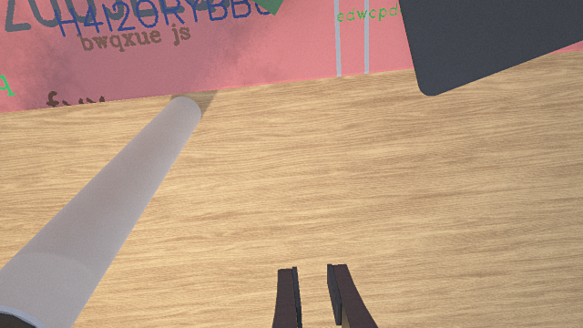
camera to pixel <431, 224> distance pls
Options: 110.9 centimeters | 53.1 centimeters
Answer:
110.9 centimeters
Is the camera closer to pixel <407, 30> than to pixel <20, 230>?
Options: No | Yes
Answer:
Yes
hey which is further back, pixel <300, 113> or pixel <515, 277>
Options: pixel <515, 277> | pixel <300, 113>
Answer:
pixel <515, 277>
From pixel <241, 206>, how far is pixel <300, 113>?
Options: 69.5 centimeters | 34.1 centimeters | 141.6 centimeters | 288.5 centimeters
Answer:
34.1 centimeters
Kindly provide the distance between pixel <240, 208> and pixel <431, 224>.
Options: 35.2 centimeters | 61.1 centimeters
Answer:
61.1 centimeters
